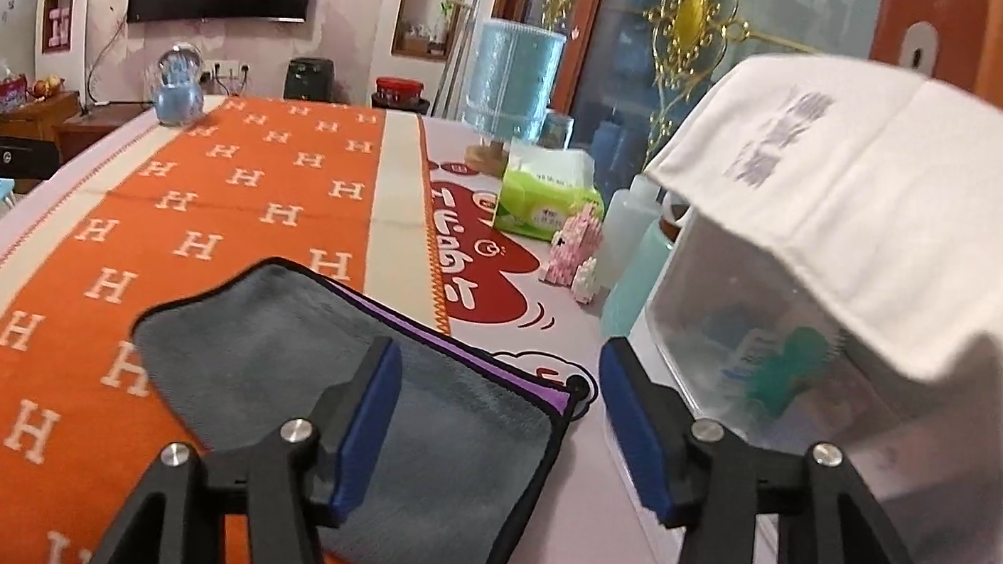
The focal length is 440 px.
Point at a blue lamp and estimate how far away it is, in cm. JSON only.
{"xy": [516, 58], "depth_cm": 62.3}
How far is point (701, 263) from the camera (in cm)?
22.9
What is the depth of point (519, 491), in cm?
22.9
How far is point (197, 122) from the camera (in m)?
0.658
